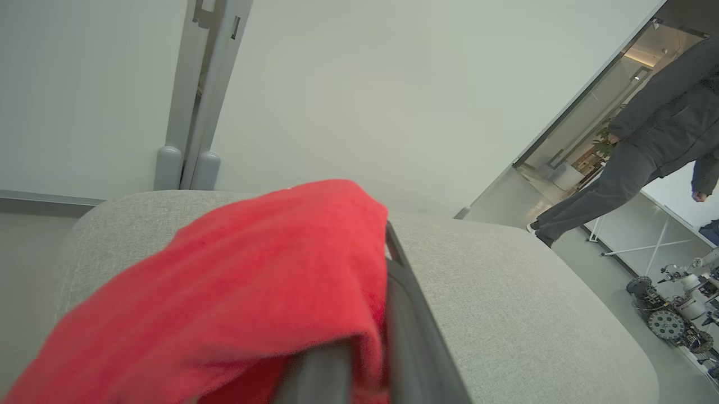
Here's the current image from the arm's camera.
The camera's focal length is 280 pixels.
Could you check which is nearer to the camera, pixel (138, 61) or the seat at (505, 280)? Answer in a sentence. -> Weighing pixel (138, 61) against the seat at (505, 280) for camera distance, the nearer is pixel (138, 61).
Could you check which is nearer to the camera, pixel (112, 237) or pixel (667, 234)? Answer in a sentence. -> Weighing pixel (112, 237) against pixel (667, 234) for camera distance, the nearer is pixel (112, 237).
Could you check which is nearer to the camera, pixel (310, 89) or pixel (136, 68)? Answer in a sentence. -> Weighing pixel (310, 89) against pixel (136, 68) for camera distance, the nearer is pixel (136, 68).
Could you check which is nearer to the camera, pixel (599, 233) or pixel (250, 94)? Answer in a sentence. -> Weighing pixel (599, 233) against pixel (250, 94) for camera distance, the nearer is pixel (250, 94).
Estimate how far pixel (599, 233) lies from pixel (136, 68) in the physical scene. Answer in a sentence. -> Taking depth into account, pixel (136, 68) and pixel (599, 233) are 407 cm apart.
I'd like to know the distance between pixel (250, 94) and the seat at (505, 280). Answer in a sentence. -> The direct distance between pixel (250, 94) and the seat at (505, 280) works out to 61 cm.
